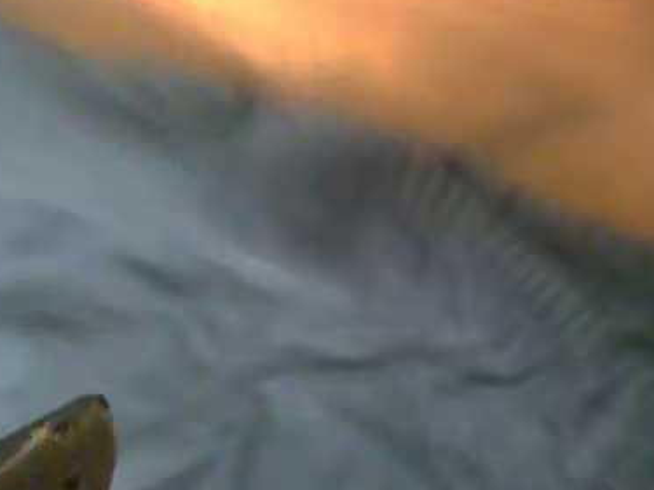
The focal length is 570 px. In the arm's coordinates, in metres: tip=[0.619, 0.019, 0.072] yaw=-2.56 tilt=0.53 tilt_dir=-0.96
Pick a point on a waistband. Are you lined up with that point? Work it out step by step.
Waistband: pixel (494, 248)
Going straight down, the gripper lands at: (390, 370)
Offset right in the picture: about 0.032 m
Offset up in the picture: about 0.038 m
Picture right, in the arm's axes = (cos(yaw), sin(yaw)) = (cos(-2.56), sin(-2.56)) = (-0.836, -0.549)
Picture up, in the arm's axes = (-sin(yaw), cos(yaw)) = (0.549, -0.836)
Move = offset right * picture right + offset up * picture up = 0.032 * (-0.836, -0.549) + 0.038 * (0.549, -0.836) = (-0.006, -0.049) m
New position = tip + move = (0.619, 0.019) + (-0.006, -0.049) = (0.613, -0.030) m
Distance to move = sqrt((-0.006)^2 + (-0.049)^2) = 0.049 m
Lined up (within 0.02 m)? 0.049 >= 0.02, so no
